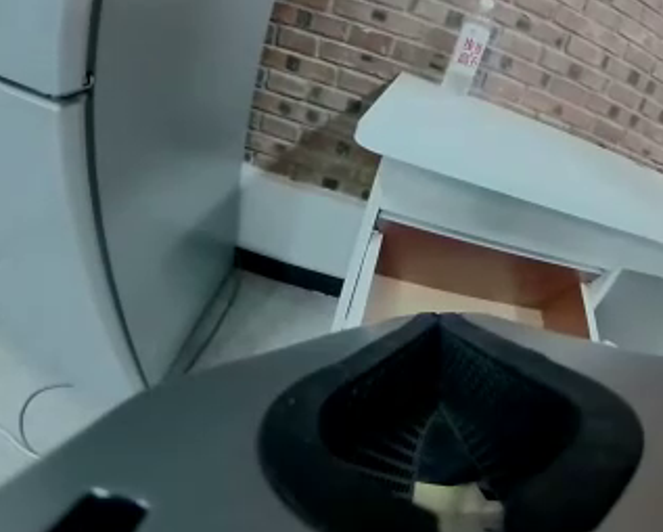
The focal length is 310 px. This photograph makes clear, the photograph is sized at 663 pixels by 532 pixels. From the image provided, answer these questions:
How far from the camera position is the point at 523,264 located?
0.325m

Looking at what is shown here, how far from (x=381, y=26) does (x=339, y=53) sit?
0.408ft

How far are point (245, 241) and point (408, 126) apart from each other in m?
0.849

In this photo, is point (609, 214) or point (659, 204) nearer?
point (609, 214)

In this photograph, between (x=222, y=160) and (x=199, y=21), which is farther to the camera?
(x=222, y=160)

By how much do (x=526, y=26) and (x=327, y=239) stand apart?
80.6 centimetres

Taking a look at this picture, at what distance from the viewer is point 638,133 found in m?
0.560

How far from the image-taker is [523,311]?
41.7 cm

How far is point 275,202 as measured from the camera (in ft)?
3.004

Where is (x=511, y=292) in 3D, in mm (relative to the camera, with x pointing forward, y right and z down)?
(389, 236, 48)

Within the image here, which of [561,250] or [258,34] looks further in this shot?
[258,34]

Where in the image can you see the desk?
[597, 183]

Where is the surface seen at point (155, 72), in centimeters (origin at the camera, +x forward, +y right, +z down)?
(36.1, -24.9, -22.9)

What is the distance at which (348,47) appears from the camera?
2.092ft

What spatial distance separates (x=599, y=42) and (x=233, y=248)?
3.973 ft

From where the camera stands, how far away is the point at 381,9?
56.0 cm

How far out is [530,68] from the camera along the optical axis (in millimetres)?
551

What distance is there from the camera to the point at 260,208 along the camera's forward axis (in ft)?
3.087
